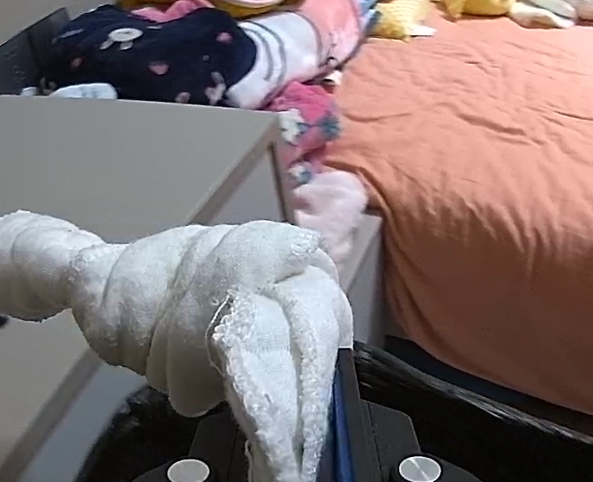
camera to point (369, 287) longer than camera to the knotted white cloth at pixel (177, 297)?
Yes
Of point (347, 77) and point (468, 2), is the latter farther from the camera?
Yes
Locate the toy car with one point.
Not in view
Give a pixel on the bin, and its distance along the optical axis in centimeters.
(521, 426), 26.7 cm
